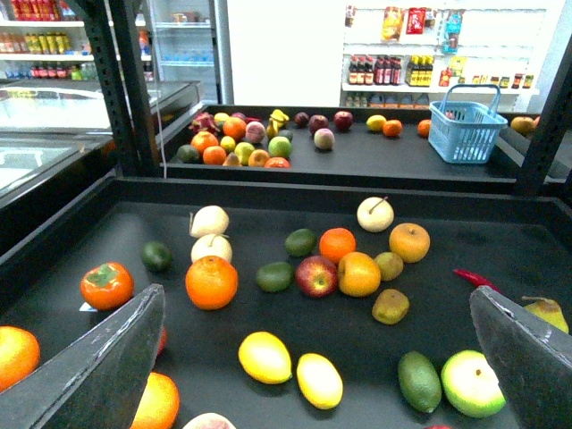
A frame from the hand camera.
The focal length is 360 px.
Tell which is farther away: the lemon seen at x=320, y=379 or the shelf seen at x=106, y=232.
The shelf.
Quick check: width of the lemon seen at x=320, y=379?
Approx. 6.0 centimeters.
